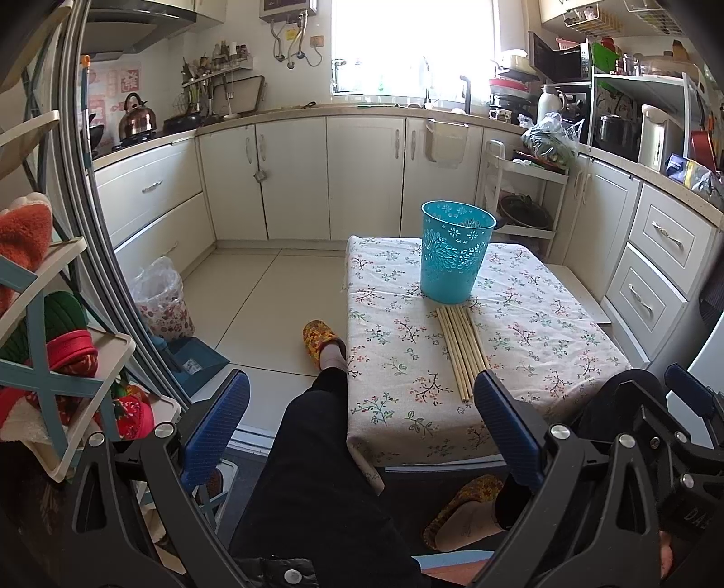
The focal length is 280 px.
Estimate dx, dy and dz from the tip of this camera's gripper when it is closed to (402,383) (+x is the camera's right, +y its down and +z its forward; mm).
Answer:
(56, 83, 220)

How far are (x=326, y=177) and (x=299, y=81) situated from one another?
839 millimetres

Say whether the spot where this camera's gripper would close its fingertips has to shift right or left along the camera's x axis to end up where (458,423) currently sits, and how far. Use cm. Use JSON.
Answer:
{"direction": "right", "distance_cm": 12.1}

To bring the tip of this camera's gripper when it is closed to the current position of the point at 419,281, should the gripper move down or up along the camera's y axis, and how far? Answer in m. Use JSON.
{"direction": "up", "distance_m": 0.061}

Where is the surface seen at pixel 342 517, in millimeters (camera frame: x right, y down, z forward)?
(-17, 222, 211)

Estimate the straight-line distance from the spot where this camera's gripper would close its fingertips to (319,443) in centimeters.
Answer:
23.9

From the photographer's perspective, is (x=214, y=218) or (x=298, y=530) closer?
(x=298, y=530)

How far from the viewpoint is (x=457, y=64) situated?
1.271 metres

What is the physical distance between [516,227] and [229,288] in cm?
137.3

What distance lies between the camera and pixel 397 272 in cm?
57.6

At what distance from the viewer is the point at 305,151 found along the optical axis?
1.202 m

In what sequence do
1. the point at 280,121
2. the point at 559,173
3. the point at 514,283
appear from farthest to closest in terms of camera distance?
1. the point at 280,121
2. the point at 559,173
3. the point at 514,283

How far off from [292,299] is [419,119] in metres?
1.003

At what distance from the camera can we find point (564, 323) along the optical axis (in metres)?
0.434

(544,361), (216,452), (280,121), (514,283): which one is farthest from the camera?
(280,121)

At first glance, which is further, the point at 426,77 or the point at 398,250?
the point at 426,77

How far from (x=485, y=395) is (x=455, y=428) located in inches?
9.67

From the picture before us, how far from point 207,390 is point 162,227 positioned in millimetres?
813

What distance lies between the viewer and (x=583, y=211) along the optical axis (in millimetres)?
834

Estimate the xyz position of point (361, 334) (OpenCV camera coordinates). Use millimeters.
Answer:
(2, 62, 426)

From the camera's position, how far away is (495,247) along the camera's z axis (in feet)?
2.269

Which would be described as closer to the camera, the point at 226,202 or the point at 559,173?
the point at 559,173

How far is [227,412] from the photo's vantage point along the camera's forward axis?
0.294 ft

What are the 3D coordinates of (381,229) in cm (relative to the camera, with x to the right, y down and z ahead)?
(11.1, -34.1, 142.1)

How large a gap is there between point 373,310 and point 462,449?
268mm

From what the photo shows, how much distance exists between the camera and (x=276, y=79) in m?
1.364

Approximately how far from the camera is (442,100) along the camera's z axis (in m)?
1.374
